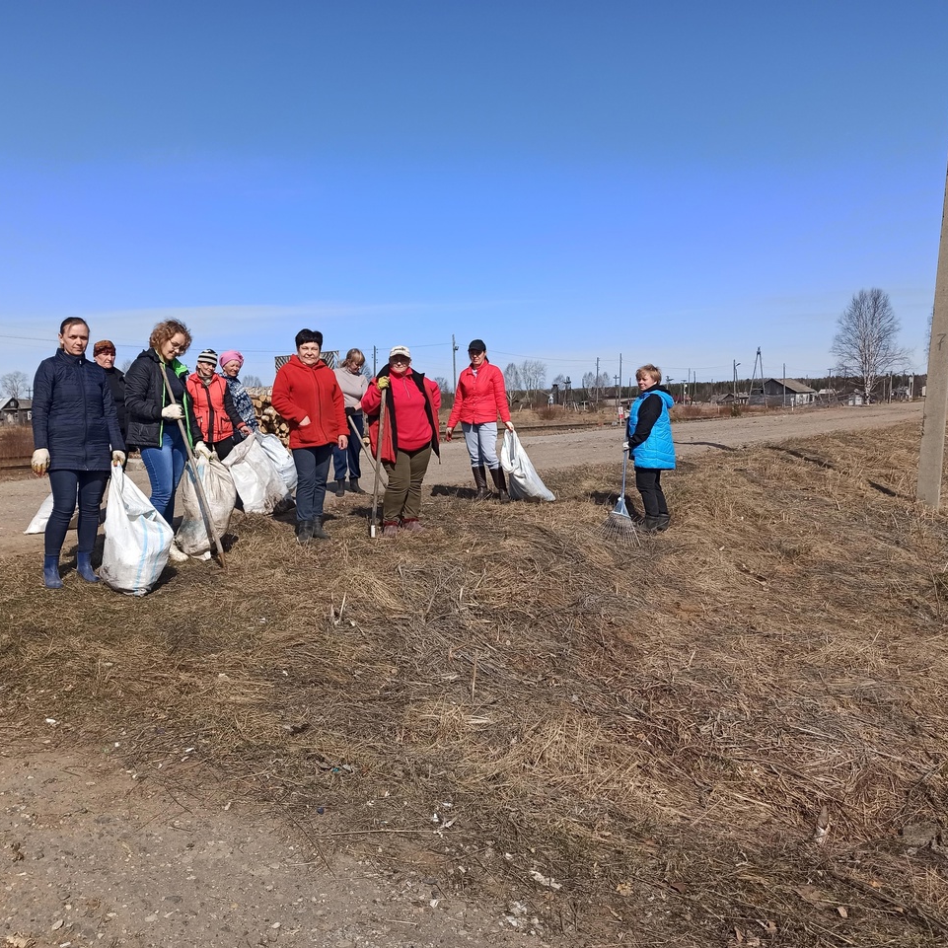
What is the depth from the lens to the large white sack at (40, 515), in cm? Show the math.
Edges: (51, 494), (27, 534)
Real size across the view: about 39.4 cm
Apparent size = sqrt((51 - 27)^2 + (534 - 494)^2) = 47 px
Focal length: about 810 px
Depth = focal length * real size / apparent size = 810 * 39.4 / 47 = 679.0 cm
